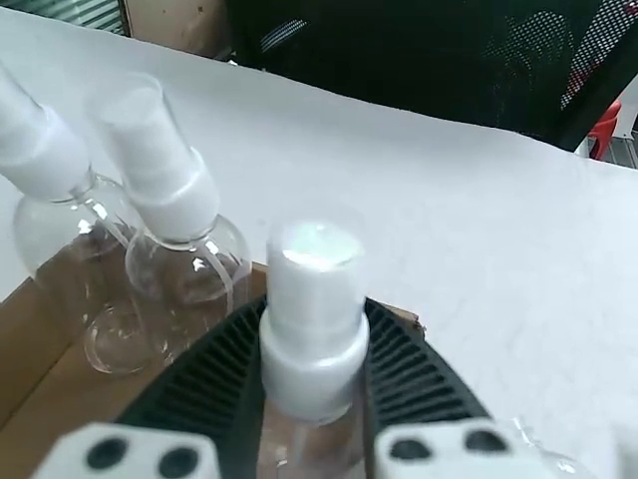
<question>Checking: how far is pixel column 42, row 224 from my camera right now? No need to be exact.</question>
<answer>That's 6 in.</answer>
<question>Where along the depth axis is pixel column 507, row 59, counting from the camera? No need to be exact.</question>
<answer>Somewhere near 20 in.</answer>
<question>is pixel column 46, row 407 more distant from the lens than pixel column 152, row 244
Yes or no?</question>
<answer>yes</answer>
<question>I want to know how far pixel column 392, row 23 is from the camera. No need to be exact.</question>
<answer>That's 21 in.</answer>
